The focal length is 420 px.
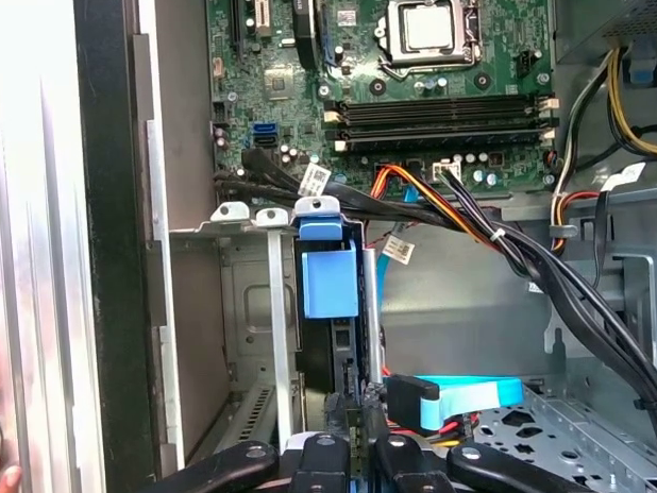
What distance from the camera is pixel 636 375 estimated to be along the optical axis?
19.2 centimetres

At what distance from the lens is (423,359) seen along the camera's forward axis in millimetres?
323

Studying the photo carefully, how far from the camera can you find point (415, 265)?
0.32 meters

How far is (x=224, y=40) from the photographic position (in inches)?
11.96

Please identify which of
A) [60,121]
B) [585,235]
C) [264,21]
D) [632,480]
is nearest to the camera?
[632,480]

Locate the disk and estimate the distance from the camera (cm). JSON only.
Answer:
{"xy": [327, 278], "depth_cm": 16.4}

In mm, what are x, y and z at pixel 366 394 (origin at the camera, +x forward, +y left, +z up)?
(167, -15, -59)

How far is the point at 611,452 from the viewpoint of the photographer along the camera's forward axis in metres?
0.21

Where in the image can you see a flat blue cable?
(474,396)

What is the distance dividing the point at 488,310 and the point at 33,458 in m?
0.38

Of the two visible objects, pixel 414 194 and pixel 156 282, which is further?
pixel 414 194

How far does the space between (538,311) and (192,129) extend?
280 mm

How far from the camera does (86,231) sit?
0.485ft

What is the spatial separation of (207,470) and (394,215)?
0.18 meters

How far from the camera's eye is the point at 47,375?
0.33m

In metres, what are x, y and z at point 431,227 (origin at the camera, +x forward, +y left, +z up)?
(0.321, -0.078, 0.014)

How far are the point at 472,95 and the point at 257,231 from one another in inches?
8.00

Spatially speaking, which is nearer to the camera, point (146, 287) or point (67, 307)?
point (146, 287)

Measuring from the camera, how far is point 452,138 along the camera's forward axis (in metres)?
0.28
